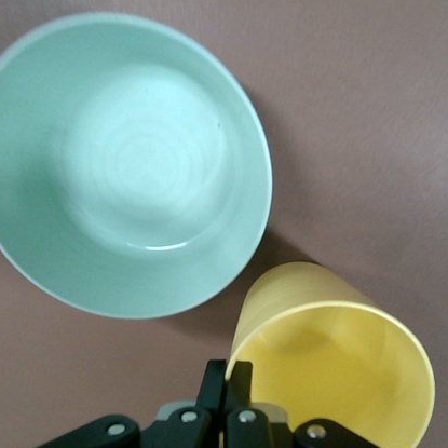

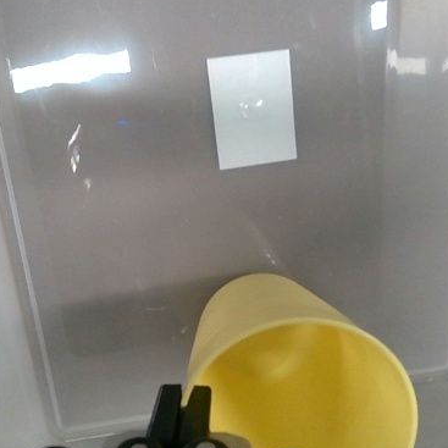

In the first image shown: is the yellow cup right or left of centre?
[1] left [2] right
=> 2
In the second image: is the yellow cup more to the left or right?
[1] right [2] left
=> 1
